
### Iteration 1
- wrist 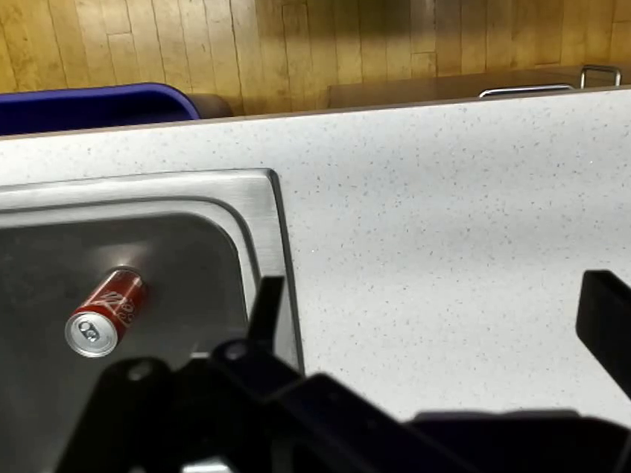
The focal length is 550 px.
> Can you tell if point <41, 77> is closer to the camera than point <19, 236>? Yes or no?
No.

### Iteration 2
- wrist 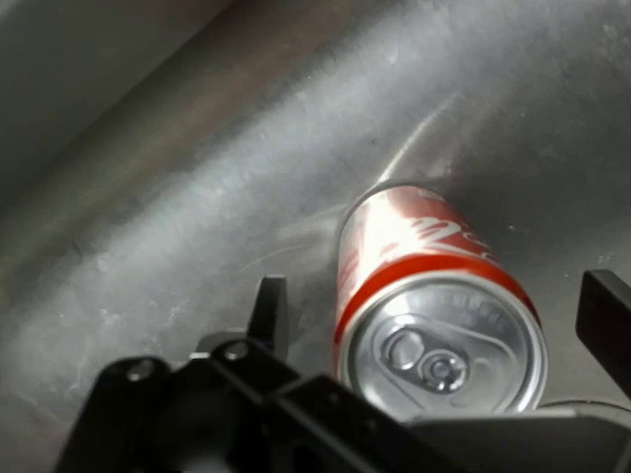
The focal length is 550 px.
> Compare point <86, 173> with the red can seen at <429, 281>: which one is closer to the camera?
The red can seen at <429, 281>.
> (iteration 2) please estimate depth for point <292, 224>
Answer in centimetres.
23.8 cm.
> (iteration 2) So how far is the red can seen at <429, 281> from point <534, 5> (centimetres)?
13.5 cm.
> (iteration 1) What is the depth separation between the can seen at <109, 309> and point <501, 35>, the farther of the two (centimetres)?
64.4 cm.
